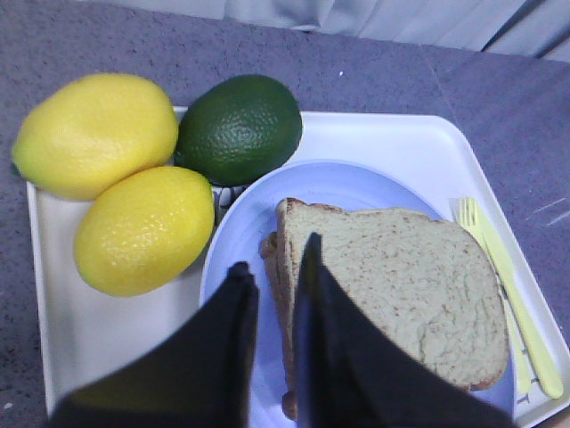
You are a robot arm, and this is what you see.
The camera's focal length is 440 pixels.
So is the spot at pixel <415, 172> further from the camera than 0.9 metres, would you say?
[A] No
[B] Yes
[A]

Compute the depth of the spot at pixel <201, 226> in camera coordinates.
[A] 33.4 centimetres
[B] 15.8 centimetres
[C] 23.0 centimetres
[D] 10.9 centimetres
[C]

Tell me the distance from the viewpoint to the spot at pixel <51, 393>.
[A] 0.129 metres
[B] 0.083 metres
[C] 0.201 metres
[C]

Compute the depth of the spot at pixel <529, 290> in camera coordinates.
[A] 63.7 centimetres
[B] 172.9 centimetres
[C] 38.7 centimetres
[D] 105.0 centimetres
[C]

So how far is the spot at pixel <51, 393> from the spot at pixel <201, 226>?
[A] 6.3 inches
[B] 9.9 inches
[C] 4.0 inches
[C]

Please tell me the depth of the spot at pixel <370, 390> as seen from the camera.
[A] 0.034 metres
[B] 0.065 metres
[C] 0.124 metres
[B]

